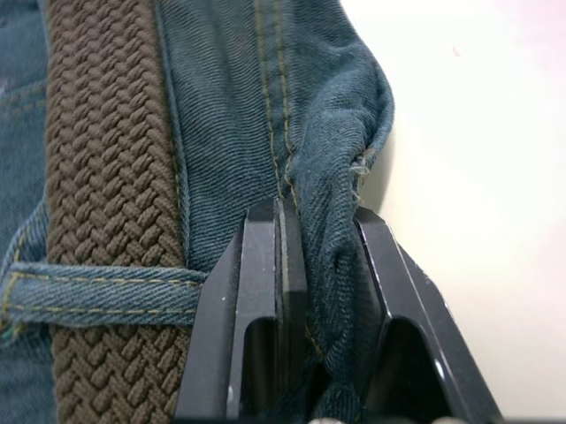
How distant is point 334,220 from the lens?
2.75 inches

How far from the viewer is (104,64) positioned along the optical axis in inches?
4.11

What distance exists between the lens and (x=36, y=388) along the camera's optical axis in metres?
0.078

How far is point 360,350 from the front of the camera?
0.064 m

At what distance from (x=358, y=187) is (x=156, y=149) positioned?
0.184ft

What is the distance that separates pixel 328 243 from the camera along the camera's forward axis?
68mm

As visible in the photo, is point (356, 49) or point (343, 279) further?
point (356, 49)

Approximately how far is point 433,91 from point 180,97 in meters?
0.094

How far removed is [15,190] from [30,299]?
0.048 meters

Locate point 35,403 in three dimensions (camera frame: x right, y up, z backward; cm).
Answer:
(-5.6, -4.3, -7.8)

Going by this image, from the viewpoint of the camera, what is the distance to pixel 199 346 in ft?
0.182

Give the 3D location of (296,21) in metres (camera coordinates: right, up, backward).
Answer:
(0.005, 0.062, -0.113)

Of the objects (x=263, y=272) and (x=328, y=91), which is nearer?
(x=263, y=272)

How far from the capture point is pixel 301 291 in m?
0.061

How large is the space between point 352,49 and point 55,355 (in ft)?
0.373

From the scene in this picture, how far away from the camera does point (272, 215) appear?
0.075 m

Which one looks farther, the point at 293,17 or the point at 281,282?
the point at 293,17

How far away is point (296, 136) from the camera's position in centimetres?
10.1

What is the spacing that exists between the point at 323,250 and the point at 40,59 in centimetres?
11.8

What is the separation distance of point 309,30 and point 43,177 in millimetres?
93

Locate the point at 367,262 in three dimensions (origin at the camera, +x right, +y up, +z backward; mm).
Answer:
(16, -9, -64)
